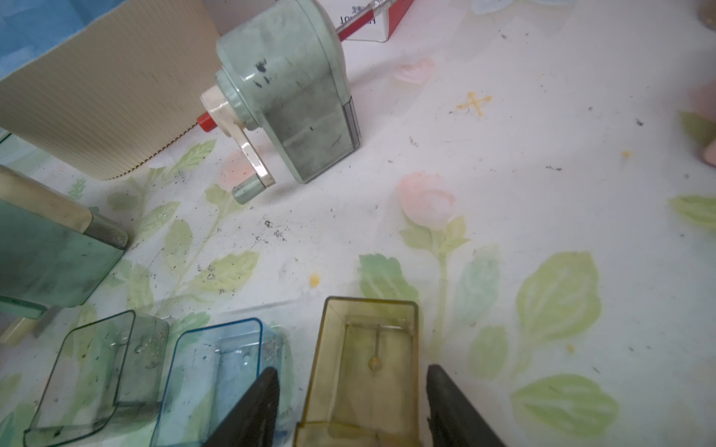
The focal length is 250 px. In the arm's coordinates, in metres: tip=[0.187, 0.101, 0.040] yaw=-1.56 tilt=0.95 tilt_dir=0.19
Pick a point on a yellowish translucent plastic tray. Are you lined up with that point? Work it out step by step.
Yellowish translucent plastic tray: at (372, 332)
Going straight down, the gripper lands at: (370, 375)
Offset right in the image ~ 0.001 m
Offset up in the image ~ 0.019 m
Image right, in the arm's axes = (cos(yaw), sin(yaw)) = (cos(-1.56), sin(-1.56)) = (0.011, -1.000)
Image up, in the arm's axes = (-sin(yaw), cos(yaw)) = (1.000, 0.011)
Move = offset right * image right + offset up * image up = 0.001 * (0.011, -1.000) + 0.019 * (1.000, 0.011) = (0.019, -0.001) m
New position = tip + move = (0.187, 0.101) + (0.019, -0.001) = (0.206, 0.100) m
Distance to move = sqrt(0.019**2 + (-0.001)**2) = 0.019 m
Lined up (within 0.02 m)? 0.019 < 0.02, so yes
